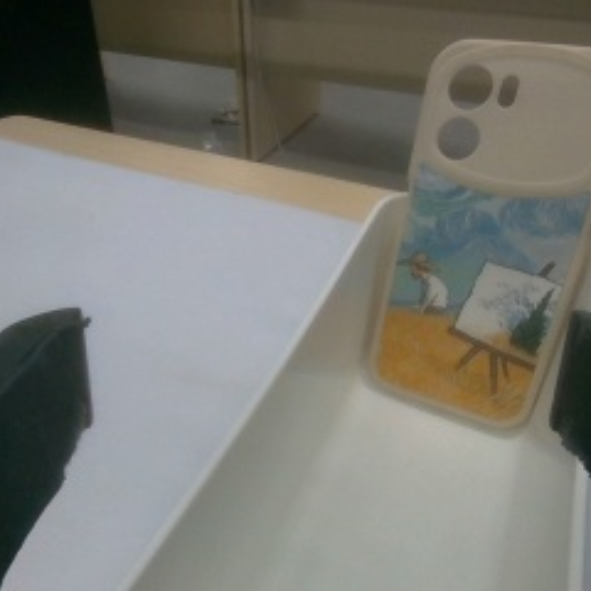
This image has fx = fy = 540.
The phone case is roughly 77 millimetres across.
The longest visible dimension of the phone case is 168 millimetres.
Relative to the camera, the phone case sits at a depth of 219 millimetres.
